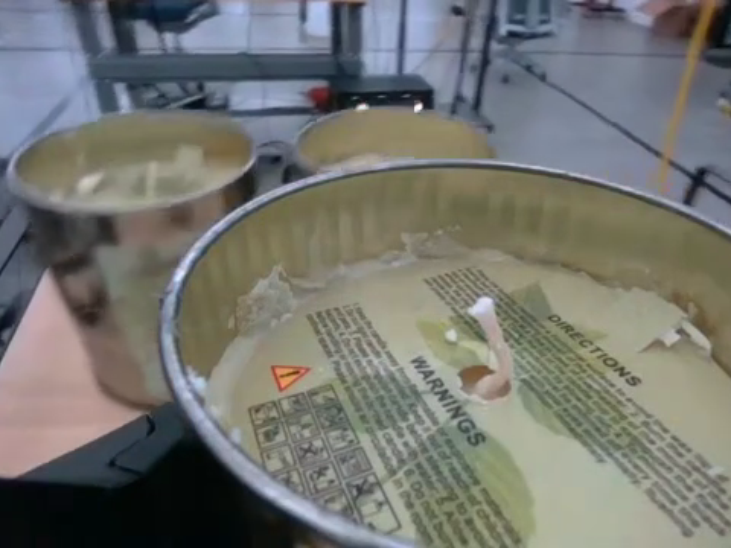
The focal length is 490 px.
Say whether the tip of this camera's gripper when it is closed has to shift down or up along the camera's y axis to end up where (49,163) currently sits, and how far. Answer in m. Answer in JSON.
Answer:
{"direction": "up", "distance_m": 0.058}

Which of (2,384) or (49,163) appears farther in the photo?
(2,384)

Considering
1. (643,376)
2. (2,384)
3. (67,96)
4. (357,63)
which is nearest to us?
(643,376)

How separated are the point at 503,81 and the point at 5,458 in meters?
4.207

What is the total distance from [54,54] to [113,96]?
84.92 inches

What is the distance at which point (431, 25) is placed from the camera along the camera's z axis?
336.4 centimetres

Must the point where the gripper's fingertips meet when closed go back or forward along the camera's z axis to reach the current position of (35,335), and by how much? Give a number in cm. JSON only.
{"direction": "forward", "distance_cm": 11.5}

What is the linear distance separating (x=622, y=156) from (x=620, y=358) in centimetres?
319.6

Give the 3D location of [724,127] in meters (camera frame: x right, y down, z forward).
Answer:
(2.553, -1.047, 3.347)

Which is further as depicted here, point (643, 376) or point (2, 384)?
point (2, 384)

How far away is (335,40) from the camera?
2474mm

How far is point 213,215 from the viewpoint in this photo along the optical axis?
153 mm

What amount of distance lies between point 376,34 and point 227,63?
133.9cm

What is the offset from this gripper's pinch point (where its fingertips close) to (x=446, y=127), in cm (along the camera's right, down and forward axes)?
(1.8, -8.2, 9.8)

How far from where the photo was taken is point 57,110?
3.039 meters

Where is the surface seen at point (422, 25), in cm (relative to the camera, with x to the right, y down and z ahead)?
(39.4, -170.3, 336.2)

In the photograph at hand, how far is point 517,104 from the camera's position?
3460 mm

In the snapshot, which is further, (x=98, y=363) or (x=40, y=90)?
(x=40, y=90)

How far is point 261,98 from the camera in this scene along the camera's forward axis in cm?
260.1

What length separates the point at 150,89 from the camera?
2.600 m

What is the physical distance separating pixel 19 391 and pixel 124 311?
0.077m

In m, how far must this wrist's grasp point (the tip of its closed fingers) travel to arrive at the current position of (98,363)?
0.139

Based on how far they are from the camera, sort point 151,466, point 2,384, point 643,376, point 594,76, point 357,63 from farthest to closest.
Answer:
point 594,76 → point 357,63 → point 2,384 → point 643,376 → point 151,466

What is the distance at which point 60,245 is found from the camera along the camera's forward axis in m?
0.150

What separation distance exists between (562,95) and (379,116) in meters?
3.986

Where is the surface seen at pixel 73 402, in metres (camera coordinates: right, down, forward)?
(-0.111, 0.049, 0.193)

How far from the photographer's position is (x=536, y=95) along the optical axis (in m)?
3.640
